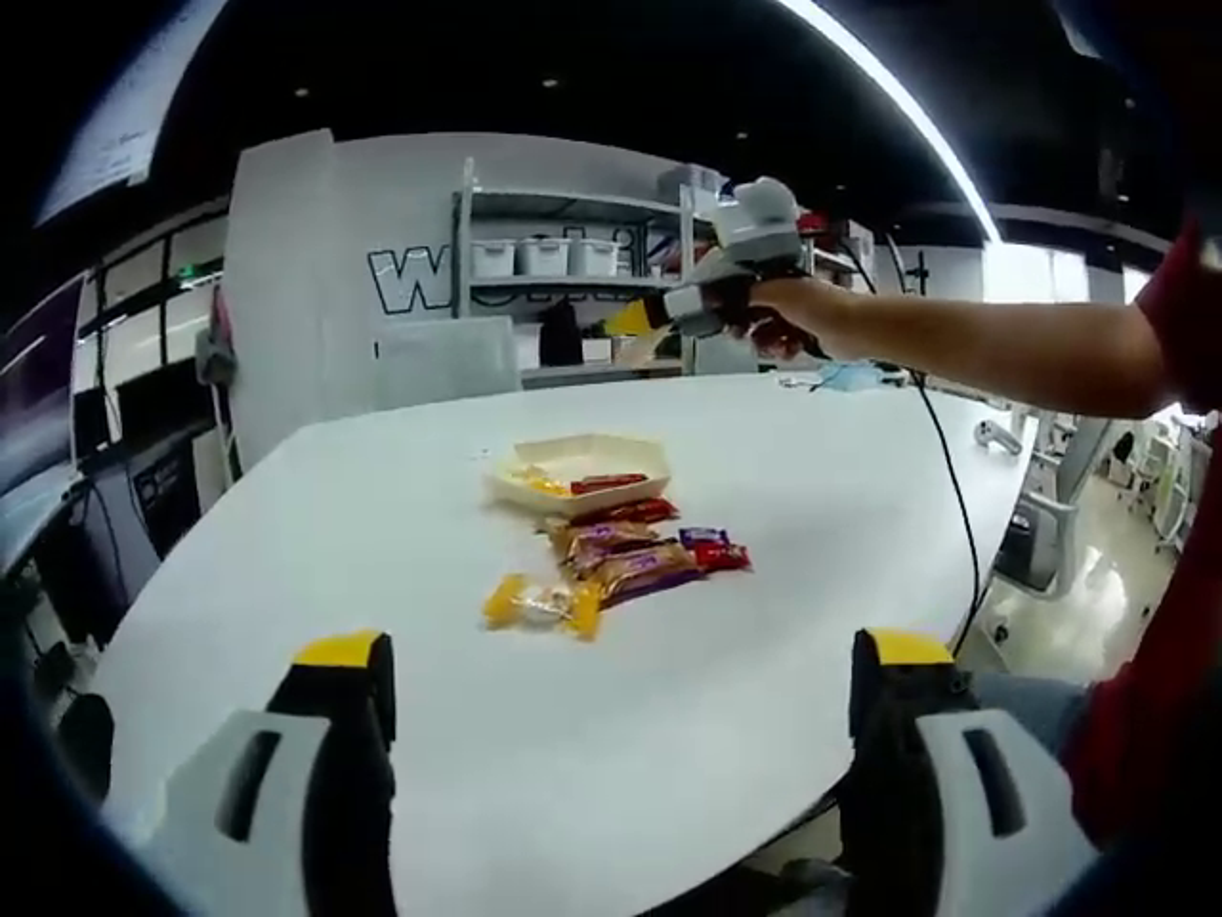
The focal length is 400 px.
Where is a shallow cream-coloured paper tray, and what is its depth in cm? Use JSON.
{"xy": [566, 459], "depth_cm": 54.0}
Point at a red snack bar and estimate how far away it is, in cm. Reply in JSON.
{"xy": [711, 554], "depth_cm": 30.9}
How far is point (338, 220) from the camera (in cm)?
180.0
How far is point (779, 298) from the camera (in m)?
0.276
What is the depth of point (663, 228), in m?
2.873
